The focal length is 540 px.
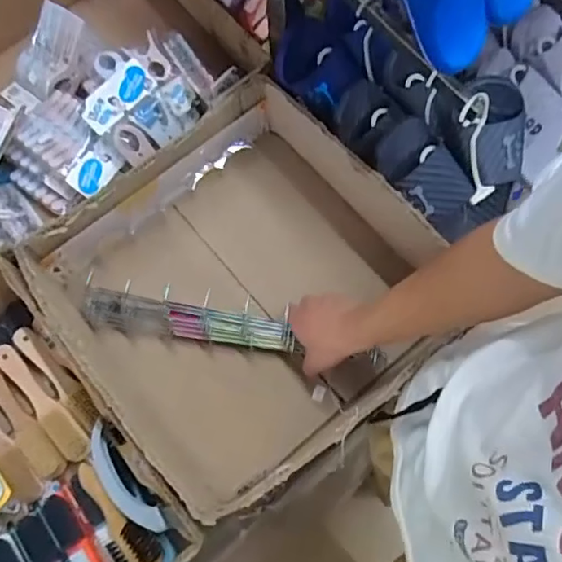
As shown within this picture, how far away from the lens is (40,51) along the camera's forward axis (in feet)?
3.041

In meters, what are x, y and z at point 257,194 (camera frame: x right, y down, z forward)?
(-0.037, -0.138, 0.859)

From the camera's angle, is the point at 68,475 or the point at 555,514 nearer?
the point at 555,514

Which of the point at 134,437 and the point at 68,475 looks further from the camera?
the point at 68,475

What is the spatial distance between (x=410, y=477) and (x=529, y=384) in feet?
0.658

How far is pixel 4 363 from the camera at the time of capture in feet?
2.474

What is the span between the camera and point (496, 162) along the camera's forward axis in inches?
28.77

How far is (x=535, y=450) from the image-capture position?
36.5 centimetres

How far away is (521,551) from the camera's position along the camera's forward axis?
33.1 cm

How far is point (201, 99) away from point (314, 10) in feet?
0.735

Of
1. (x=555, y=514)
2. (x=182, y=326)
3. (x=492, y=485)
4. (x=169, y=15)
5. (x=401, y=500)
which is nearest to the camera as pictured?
(x=555, y=514)

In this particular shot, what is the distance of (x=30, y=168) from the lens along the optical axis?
2.761 feet

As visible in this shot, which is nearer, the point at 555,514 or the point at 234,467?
the point at 555,514

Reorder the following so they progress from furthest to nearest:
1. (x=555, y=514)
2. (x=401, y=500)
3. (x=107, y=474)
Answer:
(x=107, y=474)
(x=401, y=500)
(x=555, y=514)

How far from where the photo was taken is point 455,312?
55.4 cm

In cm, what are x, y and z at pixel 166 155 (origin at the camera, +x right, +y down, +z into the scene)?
(-16.0, -17.5, 75.8)

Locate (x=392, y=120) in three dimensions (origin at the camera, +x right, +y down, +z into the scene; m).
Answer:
(0.151, -0.217, 0.734)

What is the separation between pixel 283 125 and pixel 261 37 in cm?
13.4

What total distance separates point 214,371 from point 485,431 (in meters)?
0.419

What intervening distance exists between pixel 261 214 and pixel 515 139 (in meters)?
0.379

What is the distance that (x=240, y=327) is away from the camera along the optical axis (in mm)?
757

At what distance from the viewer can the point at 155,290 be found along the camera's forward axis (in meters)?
0.822

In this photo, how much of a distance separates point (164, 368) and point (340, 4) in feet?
1.826
